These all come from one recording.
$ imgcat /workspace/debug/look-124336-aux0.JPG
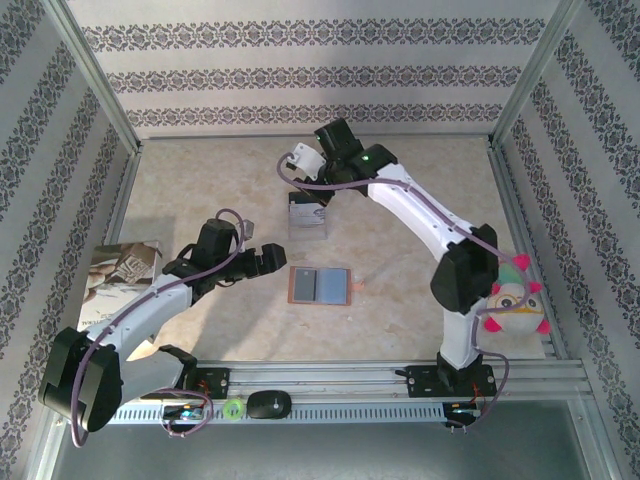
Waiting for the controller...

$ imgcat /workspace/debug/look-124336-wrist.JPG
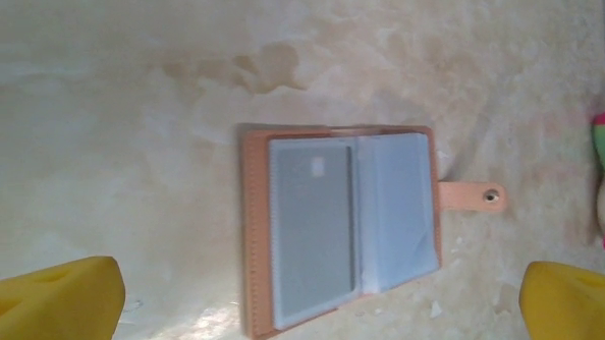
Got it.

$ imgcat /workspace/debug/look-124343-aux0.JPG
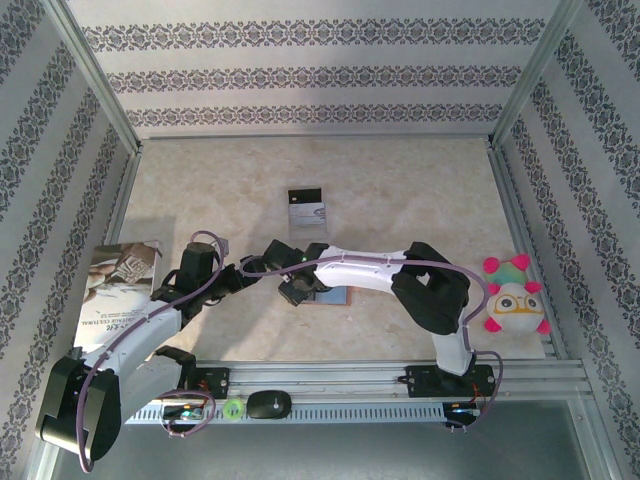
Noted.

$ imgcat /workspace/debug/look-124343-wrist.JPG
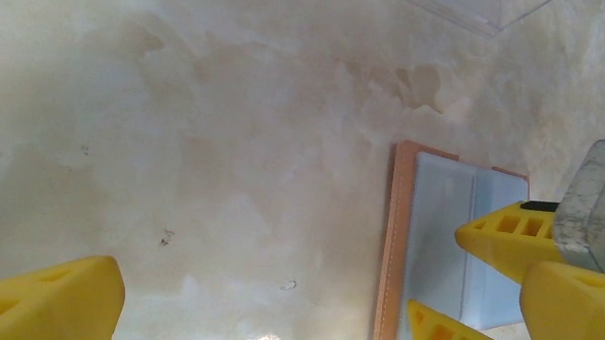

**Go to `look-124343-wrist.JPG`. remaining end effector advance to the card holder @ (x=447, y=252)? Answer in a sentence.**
It's 10.1 centimetres.

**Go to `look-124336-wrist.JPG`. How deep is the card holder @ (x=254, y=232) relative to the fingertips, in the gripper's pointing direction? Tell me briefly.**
8.5 centimetres along the approach axis.

